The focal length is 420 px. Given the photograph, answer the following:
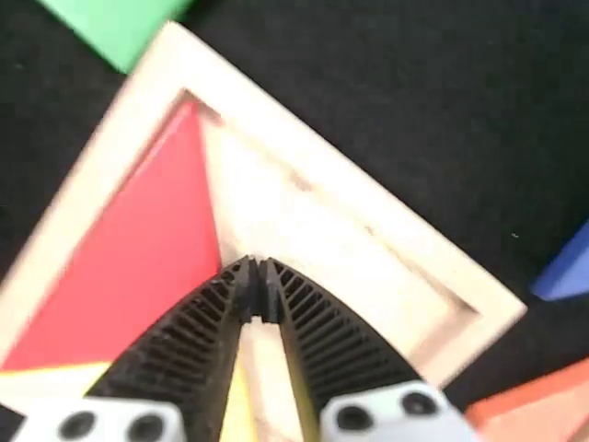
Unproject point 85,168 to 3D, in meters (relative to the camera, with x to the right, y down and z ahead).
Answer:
(-0.053, -0.012, 0.108)

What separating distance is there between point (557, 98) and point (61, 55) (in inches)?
5.11

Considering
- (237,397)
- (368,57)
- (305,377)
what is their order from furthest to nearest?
(237,397), (368,57), (305,377)

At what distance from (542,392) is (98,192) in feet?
0.507

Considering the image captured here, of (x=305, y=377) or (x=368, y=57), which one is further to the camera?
(x=368, y=57)

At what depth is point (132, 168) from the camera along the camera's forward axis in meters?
0.109

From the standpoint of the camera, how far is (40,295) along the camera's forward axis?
11.9cm

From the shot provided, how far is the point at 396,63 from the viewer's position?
0.108 meters

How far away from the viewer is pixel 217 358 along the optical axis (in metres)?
0.092

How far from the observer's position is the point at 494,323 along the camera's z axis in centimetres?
12.9

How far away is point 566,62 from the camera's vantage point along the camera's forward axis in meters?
0.111

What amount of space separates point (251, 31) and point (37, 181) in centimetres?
7.0

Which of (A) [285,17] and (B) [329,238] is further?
(B) [329,238]

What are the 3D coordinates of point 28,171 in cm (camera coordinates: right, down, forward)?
(-7.0, -1.1, 11.2)

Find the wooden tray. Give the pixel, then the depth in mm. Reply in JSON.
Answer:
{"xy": [277, 133], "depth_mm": 109}

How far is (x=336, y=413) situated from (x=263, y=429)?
0.083 m

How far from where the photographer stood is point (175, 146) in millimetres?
109

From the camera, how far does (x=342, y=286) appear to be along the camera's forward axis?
0.130m
